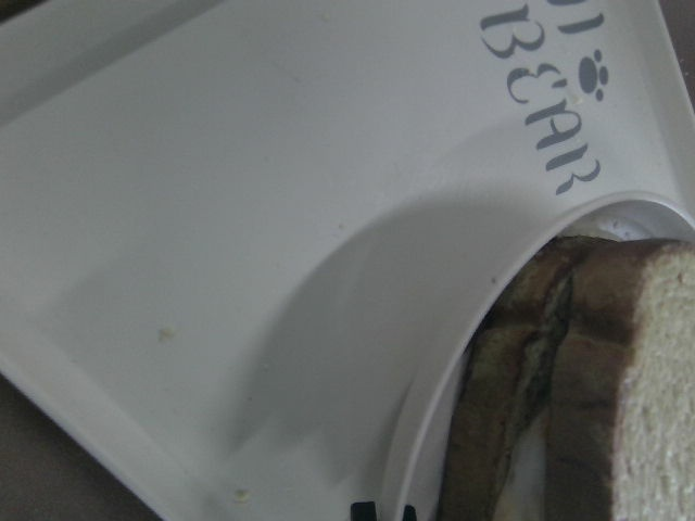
Question: The point at <488, 140> or the point at <104, 375>, farther from camera?
Answer: The point at <488, 140>.

Question: How far is the point at <235, 228> from me, looking through this camera?
Answer: 14.6 cm.

Question: What's the distance to the point at <571, 358> from the camera position?
Answer: 15.3 cm.

Question: What's the camera's distance to the point at <363, 38>?
Answer: 16.1 cm.

Question: Find the depth of the point at <342, 319>.
Answer: 16.6 cm.

Question: How far is the point at <488, 140> located from the point at <314, 407>?
Answer: 11.6 cm.

Question: what depth is the point at <314, 407> at
Answer: 16.4 cm.

